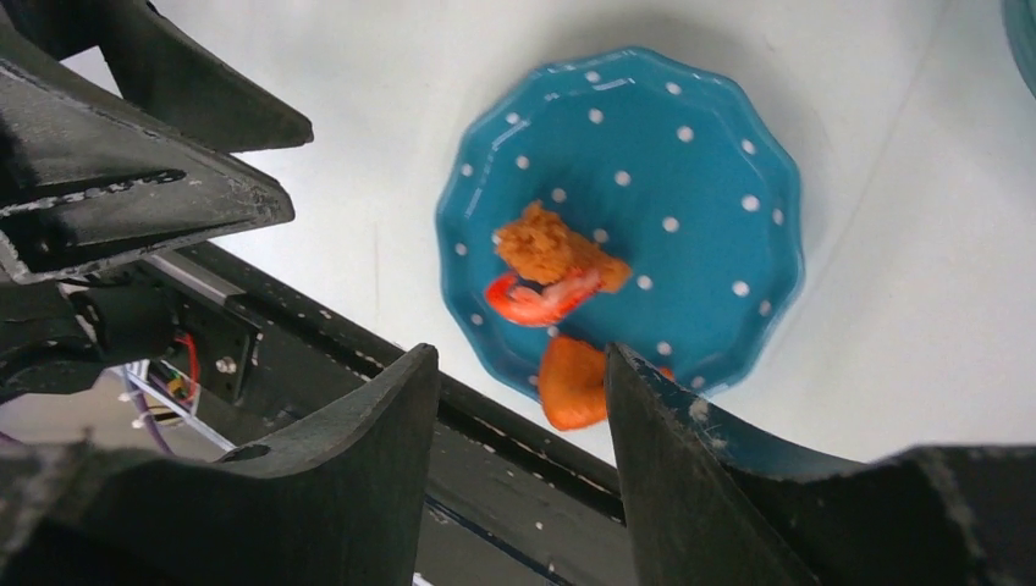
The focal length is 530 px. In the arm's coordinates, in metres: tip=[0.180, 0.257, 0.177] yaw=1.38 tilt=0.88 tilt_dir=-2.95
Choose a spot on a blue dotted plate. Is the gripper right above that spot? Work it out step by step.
Blue dotted plate: at (627, 137)
Spot straight below the gripper: (636, 303)
Offset right in the picture ~ -0.005 m
Offset up in the picture ~ 0.090 m
Picture right, in the arm's axes = (cos(yaw), sin(yaw)) = (cos(1.38), sin(1.38)) = (0.190, 0.982)
Picture up, in the arm's axes = (-sin(yaw), cos(yaw)) = (-0.982, 0.190)
Move = offset right * picture right + offset up * picture up = -0.005 * (0.190, 0.982) + 0.090 * (-0.982, 0.190) = (-0.089, 0.012) m
Goal = tip + move = (0.180, 0.257) + (-0.089, 0.012) = (0.091, 0.269) m
Length of the move = sqrt((-0.089)**2 + 0.012**2) = 0.090 m
Lined up (within 0.02 m)? 0.090 >= 0.02, so no
